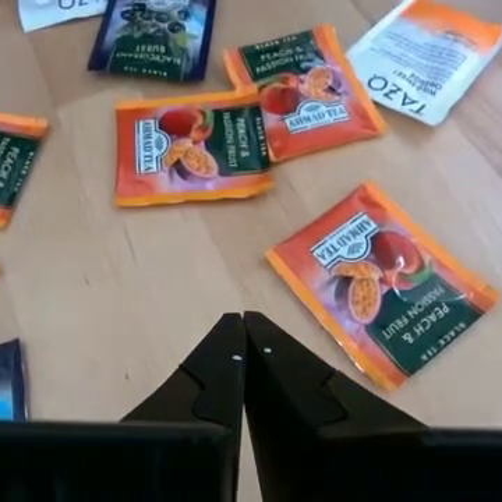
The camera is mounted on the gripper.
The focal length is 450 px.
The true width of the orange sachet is 7.4 cm.
